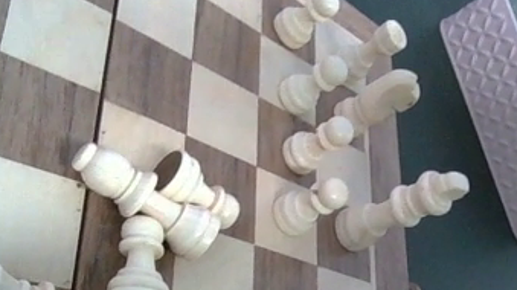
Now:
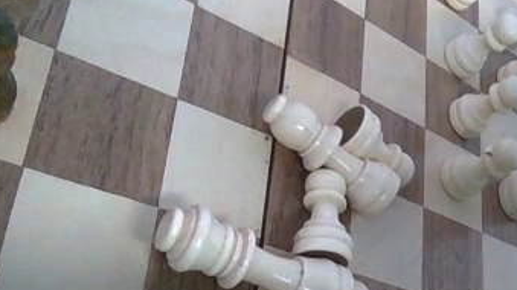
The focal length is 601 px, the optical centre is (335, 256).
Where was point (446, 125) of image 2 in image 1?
[279, 162]
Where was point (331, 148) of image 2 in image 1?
[146, 195]
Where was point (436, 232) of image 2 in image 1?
[268, 269]
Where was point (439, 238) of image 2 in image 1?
[271, 275]
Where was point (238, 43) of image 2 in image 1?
[47, 89]
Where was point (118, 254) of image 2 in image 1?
out of view
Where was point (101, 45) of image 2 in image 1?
out of view
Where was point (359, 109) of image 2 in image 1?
[177, 154]
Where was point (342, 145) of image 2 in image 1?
[158, 191]
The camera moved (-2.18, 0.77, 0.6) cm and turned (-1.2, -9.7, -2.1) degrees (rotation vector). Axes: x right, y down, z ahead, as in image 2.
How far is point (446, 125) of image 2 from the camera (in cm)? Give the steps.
In image 1: (279, 162)
Lens distortion: small
Corrected for the turn = (279, 162) rotated by (1.2, 9.7, 2.1) degrees = (385, 149)
Parallax in x = 385 - 446 = -61 px
Pixels from centre = 385 - 335 = 50 px
Depth = (focal length * move right - pixels from centre * move ahead) / parallax = (601 * (-2.18) - 50 * 0.6) / (-61) = (-1310.18 - 30) / (-61) = -1340.18 / (-61) = 22.0 cm
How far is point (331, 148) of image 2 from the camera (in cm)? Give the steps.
In image 1: (146, 195)
Lens distortion: small
Corrected for the turn = (146, 195) rotated by (1.2, 9.7, 2.1) degrees = (255, 180)
Parallax in x = 255 - 331 = -76 px
Pixels from centre = 255 - 335 = -80 px
Depth = (focal length * move right - pixels from centre * move ahead) / parallax = (601 * (-2.18) - (-80) * 0.6) / (-76) = (-1310.18 - (-48)) / (-76) = -1262.18 / (-76) = 16.6 cm
